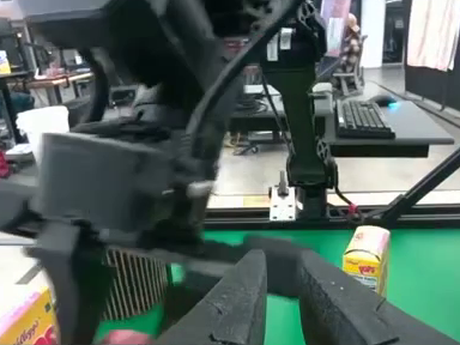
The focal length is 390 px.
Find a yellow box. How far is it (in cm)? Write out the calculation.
Position in the image: (367, 253)
Endpoints: (343, 258), (387, 261)
Span in the image = sqrt((387 - 343)^2 + (261 - 258)^2) = 44 px
Actual span: about 4.8 cm
Depth = focal length * actual span / span in the image = 390 * 4.8 / 44 = 42.5 cm
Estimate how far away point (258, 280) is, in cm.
8.5
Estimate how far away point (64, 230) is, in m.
0.194
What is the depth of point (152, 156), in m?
0.143
